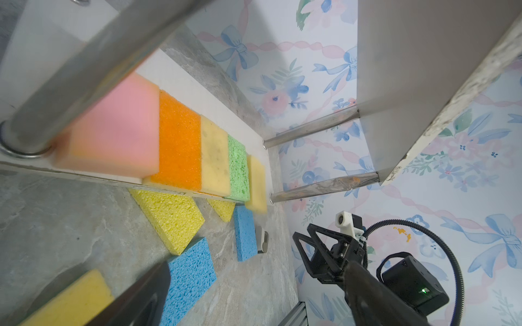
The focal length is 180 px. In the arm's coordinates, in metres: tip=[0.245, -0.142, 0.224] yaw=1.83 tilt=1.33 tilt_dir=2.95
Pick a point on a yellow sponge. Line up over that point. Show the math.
Yellow sponge: at (173, 213)
Where the gripper would land: (79, 281)
Error right in the picture ≈ 0.082 m
Error up in the picture ≈ 0.090 m
Picture right, in the arm's axes = (cos(yaw), sin(yaw)) = (cos(1.83), sin(1.83)) = (-0.256, 0.967)
Picture up, in the arm's axes = (-sin(yaw), cos(yaw)) = (-0.967, -0.256)
Move = error right × picture right + error up × picture up = 0.082 × (-0.256, 0.967) + 0.090 × (-0.967, -0.256) = (-0.108, 0.056) m
Goal = tip + move = (0.245, -0.142) + (-0.108, 0.056) = (0.137, -0.086) m
Length of the move = √((-0.108)² + 0.056²) = 0.122 m
Lined up before the move (within 0.02 m)? 0.122 ≥ 0.02, so no
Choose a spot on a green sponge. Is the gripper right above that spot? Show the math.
Green sponge: at (240, 188)
Where the gripper would land: (79, 281)
Error right in the picture ≈ 0.160 m
Error up in the picture ≈ 0.148 m
Picture right, in the arm's axes = (cos(yaw), sin(yaw)) = (cos(1.83), sin(1.83)) = (-0.256, 0.967)
Picture up, in the arm's axes = (-sin(yaw), cos(yaw)) = (-0.967, -0.256)
Move = error right × picture right + error up × picture up = 0.160 × (-0.256, 0.967) + 0.148 × (-0.967, -0.256) = (-0.184, 0.117) m
Goal = tip + move = (0.245, -0.142) + (-0.184, 0.117) = (0.061, -0.025) m
Length of the move = √((-0.184)² + 0.117²) = 0.218 m
Lined up (within 0.02 m)? 0.218 ≥ 0.02, so no
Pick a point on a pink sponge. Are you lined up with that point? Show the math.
Pink sponge: at (109, 143)
Where the gripper would land: (79, 281)
Error right in the picture ≈ -0.052 m (measured in the arm's xy plane; from this camera angle, the point appears right of the landing spot)
Error up in the picture ≈ 0.090 m
Picture right, in the arm's axes = (cos(yaw), sin(yaw)) = (cos(1.83), sin(1.83)) = (-0.256, 0.967)
Picture up, in the arm's axes = (-sin(yaw), cos(yaw)) = (-0.967, -0.256)
Move = error right × picture right + error up × picture up = -0.052 × (-0.256, 0.967) + 0.090 × (-0.967, -0.256) = (-0.074, -0.073) m
Goal = tip + move = (0.245, -0.142) + (-0.074, -0.073) = (0.171, -0.215) m
Length of the move = √((-0.074)² + (-0.073)²) = 0.104 m
Lined up (within 0.02 m)? 0.104 ≥ 0.02, so no
